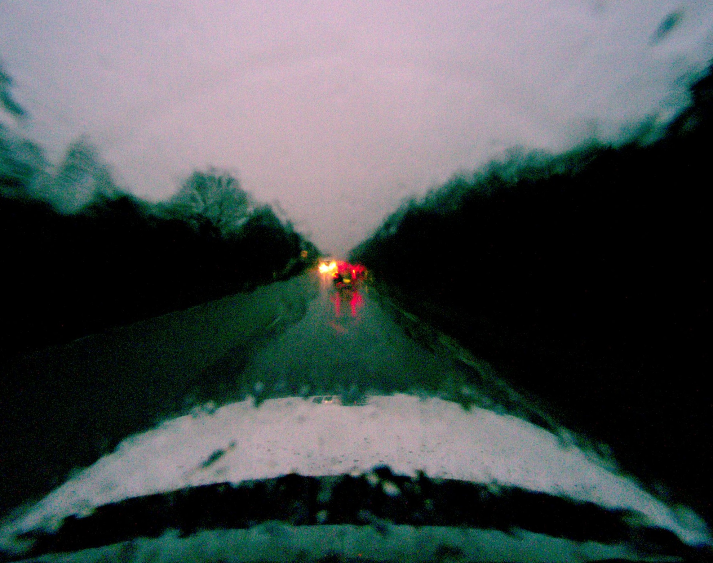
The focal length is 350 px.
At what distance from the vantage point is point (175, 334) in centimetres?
786

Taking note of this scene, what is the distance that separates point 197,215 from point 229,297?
1297 cm

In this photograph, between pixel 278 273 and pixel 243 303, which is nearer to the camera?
pixel 243 303

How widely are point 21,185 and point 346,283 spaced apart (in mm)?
16617

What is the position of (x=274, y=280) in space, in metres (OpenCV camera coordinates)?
(-8.13, -0.11, 34.18)

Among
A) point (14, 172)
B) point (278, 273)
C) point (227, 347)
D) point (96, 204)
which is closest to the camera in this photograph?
point (227, 347)

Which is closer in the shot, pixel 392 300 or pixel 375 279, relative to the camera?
pixel 392 300

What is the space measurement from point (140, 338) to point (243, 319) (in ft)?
9.54

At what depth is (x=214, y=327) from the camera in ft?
29.2

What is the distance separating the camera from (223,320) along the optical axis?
9978 millimetres

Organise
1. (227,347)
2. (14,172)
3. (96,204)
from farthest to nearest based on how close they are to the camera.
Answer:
(96,204) → (14,172) → (227,347)

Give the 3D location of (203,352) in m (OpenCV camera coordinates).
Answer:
(-2.80, 1.28, 6.30)

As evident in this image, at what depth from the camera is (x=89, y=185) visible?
14.0 m

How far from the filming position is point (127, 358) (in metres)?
5.77

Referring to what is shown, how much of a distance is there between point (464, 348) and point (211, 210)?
3268 centimetres

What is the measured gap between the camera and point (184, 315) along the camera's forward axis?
422 inches

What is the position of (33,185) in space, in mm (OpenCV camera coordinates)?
(-11179, -3267, 11304)

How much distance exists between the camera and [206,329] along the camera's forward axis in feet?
26.7

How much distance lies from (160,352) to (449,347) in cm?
528

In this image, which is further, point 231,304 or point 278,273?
point 278,273

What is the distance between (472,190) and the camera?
85.6 feet

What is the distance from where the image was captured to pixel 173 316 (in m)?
10.9

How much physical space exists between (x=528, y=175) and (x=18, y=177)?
19.3m
